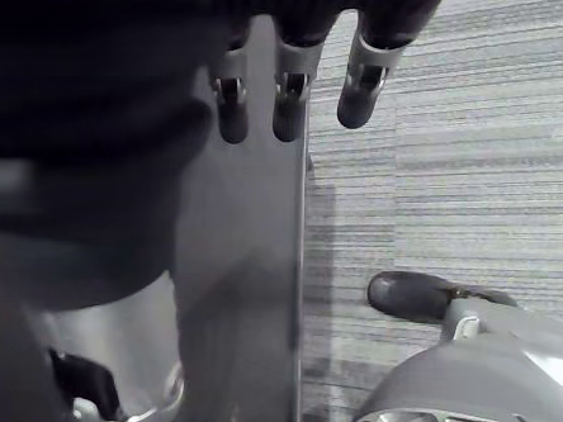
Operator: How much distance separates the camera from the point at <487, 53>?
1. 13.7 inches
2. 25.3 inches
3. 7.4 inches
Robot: 2
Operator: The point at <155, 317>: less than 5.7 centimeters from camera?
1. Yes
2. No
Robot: 2
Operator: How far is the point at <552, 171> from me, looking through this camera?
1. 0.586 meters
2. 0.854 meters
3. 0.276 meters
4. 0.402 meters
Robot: 1
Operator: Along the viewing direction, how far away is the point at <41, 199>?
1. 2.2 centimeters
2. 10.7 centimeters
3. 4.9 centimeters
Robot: 3
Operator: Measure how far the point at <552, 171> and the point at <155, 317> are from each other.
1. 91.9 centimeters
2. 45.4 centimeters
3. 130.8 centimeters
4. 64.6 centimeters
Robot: 4
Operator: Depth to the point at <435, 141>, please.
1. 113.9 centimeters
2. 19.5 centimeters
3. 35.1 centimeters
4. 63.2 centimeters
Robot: 4
